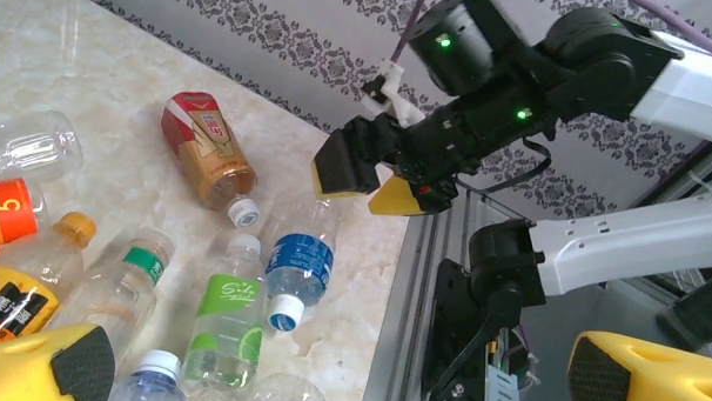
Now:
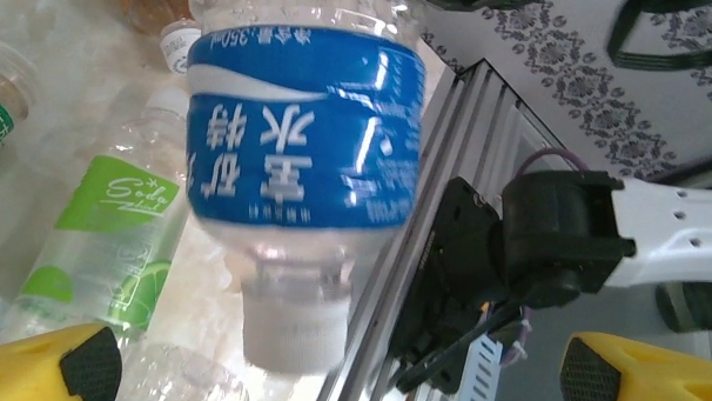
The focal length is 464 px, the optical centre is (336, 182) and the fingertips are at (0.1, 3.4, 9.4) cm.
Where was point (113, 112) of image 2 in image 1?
[207, 258]
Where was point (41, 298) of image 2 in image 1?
[201, 350]
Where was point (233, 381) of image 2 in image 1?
[316, 390]
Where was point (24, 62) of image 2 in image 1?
[164, 235]
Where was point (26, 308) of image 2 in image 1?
[194, 357]
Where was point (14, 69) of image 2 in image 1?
[161, 239]
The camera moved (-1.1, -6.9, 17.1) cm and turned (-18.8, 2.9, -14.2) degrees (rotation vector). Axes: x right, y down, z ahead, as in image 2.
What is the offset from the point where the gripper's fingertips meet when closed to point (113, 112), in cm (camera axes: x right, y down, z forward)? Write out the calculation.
In image 1: (207, 258)
Lens distortion: small
Without the rotation = (207, 258) rotated by (18.8, -2.9, 14.2) degrees = (184, 68)
Shift in x = 184 − 113 = 71 px
Pixels from centre = 184 − 336 = -152 px
Depth = (focal length × move right − pixels from centre × move ahead) / shift = (464 × (-1.1) − (-152) × 17.1) / 71 = (-510.4 − (-2599.2)) / 71 = 2088.8 / 71 = 29.4 cm
Right of the camera ≈ -14.3 cm
Down from the camera ≈ -4.5 cm
Offset = (right, down, depth) − fingertips = (-14.3, -4.5, 29.4) − (0.1, 3.4, 9.4) = (-14.4, -7.9, 20.0) cm
Between the fingers? no
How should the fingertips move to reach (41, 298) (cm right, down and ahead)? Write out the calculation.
In image 1: (201, 350)
Lens distortion: small
Without the rotation = (201, 350) rotated by (18.8, -2.9, 14.2) degrees = (165, 155)
Shift in y = 155 − 298 = -143 px
Pixels from centre = 155 − 182 = -27 px
Depth = (focal length × move down − pixels from centre × move ahead) / shift = (464 × (-6.9) − (-27) × 17.1) / (-143) = (-3201.6 − (-461.7)) / (-143) = -2739.9 / (-143) = 19.2 cm
Right of the camera ≈ -12.4 cm
Down from the camera ≈ 4.8 cm
Offset = (right, down, depth) − fingertips = (-12.4, 4.8, 19.2) − (0.1, 3.4, 9.4) = (-12.5, 1.4, 9.8) cm
Between the fingers? no
